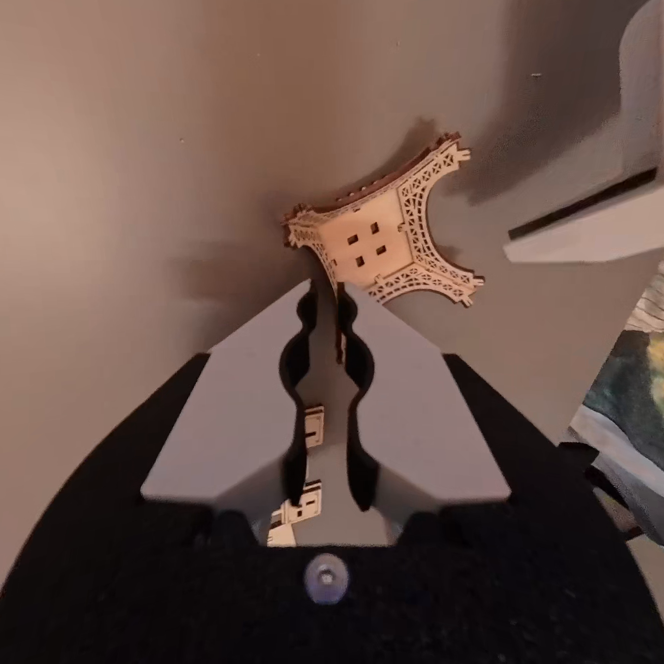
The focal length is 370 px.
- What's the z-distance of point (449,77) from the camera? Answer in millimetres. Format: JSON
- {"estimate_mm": 143}
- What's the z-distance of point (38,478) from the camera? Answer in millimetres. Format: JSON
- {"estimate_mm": 155}
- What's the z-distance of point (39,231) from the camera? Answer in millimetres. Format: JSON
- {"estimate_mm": 116}
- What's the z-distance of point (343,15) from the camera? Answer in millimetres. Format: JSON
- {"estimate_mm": 120}
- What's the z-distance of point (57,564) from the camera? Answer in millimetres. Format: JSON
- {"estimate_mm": 55}
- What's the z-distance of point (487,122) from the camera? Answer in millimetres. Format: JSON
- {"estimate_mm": 158}
